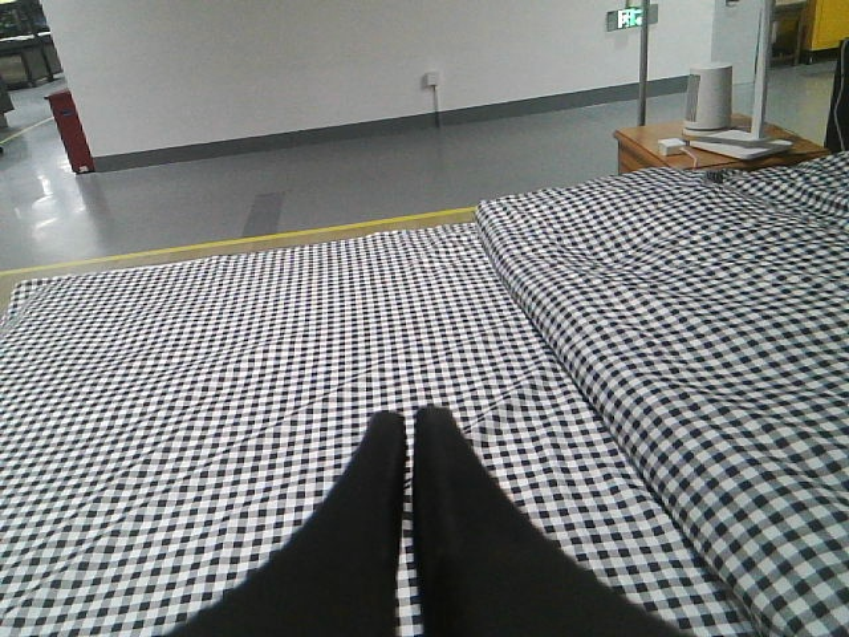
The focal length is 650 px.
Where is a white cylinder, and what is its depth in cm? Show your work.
Position in the image: (709, 82)
Opposite edges: (708, 64), (708, 130)
Apparent size = 130 - 64 = 66 px
Actual size ≈ 18.1 cm
Depth = focal length * actual size / apparent size = 650 * 18.1 / 66 = 178.3 cm
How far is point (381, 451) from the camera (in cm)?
9.9
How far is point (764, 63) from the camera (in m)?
1.646
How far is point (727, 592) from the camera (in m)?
0.587
